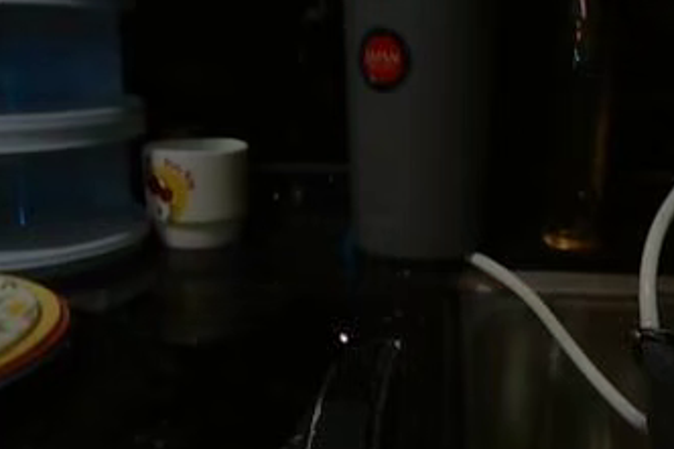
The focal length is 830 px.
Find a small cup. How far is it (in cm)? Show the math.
Position in the image: (197, 179)
Endpoints: (147, 194), (244, 194)
Apparent size = 244 - 147 = 97 px
Actual size ≈ 7.7 cm
Distance = focal length · actual size / apparent size = 830 · 7.7 / 97 = 65.9 cm
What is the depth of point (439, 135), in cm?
63.5
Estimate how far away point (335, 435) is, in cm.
8.2
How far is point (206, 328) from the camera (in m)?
0.503
